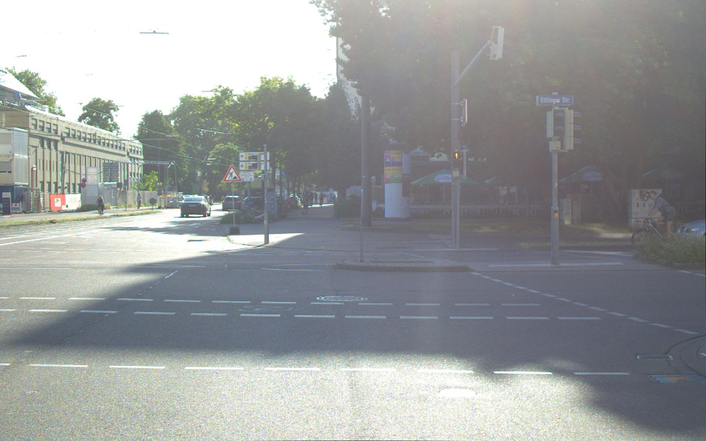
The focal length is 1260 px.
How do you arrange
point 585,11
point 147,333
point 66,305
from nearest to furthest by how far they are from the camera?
point 147,333 < point 66,305 < point 585,11

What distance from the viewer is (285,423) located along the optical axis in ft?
29.0

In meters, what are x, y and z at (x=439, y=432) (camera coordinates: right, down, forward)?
(0.61, 1.48, 8.67)

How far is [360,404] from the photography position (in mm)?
9670

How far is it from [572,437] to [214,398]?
2.84m

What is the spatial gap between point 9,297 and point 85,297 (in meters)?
1.12

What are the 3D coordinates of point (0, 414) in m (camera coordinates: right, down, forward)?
(-2.49, 1.40, 8.96)

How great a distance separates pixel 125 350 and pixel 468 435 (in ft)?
17.1

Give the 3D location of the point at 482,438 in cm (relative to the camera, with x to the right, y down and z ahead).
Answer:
(87, 147, 839)

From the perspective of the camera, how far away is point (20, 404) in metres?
9.38

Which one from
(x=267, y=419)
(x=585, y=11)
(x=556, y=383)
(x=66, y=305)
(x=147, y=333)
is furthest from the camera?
(x=585, y=11)

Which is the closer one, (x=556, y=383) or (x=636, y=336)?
(x=556, y=383)

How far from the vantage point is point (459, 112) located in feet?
148

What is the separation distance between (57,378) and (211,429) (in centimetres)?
266

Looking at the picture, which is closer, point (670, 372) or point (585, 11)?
point (670, 372)

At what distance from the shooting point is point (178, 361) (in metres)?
12.0

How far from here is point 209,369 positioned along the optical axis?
37.4 ft

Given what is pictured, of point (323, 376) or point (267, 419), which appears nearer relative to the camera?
point (267, 419)

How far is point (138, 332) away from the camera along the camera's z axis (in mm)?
14099

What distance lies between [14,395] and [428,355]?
4.48 m

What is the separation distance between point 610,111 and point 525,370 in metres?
33.0

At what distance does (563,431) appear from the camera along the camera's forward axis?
28.6ft

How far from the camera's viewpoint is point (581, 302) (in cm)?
1874
